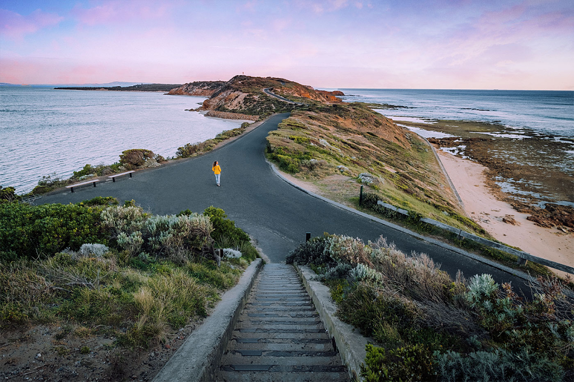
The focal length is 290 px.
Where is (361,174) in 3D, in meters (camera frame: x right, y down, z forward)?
(4.10, -0.92, 15.87)

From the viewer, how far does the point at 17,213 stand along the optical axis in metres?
6.32

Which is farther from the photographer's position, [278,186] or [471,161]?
[471,161]

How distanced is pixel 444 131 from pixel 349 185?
168 ft

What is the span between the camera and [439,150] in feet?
132

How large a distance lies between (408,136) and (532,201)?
26.6 m

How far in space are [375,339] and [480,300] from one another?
53.4 inches

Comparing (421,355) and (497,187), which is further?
(497,187)

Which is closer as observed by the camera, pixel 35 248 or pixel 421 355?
pixel 421 355

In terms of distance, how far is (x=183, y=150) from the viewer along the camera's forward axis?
20.8 m

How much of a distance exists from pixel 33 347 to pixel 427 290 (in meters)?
4.46

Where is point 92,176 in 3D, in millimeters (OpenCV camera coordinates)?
(-10354, -779, 15391)

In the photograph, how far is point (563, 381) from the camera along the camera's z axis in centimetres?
220

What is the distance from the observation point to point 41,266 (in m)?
4.24

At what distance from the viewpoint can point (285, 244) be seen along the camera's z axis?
9680 millimetres

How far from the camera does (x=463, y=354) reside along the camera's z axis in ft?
9.16

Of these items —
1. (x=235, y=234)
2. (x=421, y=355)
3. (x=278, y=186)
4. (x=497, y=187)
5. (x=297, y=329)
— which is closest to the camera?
(x=421, y=355)

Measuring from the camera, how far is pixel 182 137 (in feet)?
115

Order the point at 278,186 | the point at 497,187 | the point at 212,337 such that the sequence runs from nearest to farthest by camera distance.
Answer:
the point at 212,337, the point at 278,186, the point at 497,187

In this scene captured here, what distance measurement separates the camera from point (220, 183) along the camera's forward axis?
581 inches

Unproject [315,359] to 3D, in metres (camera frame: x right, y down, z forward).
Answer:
(0.34, 2.00, 3.41)

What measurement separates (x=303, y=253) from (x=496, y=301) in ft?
17.2

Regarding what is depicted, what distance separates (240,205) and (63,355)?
380 inches
